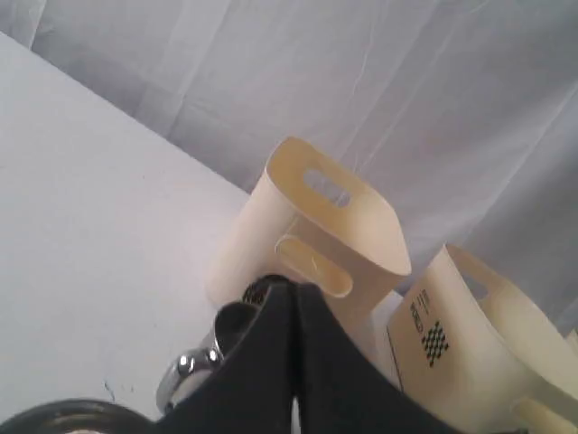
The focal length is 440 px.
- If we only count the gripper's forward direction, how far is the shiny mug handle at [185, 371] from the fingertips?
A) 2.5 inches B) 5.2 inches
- B
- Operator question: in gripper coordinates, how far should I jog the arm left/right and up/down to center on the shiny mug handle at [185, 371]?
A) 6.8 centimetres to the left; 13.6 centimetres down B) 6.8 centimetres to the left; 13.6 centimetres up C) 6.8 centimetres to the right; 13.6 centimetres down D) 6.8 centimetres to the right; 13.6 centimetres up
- A
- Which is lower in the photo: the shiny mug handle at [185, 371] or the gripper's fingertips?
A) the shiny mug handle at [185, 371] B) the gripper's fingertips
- A
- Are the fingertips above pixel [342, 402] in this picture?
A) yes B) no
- A
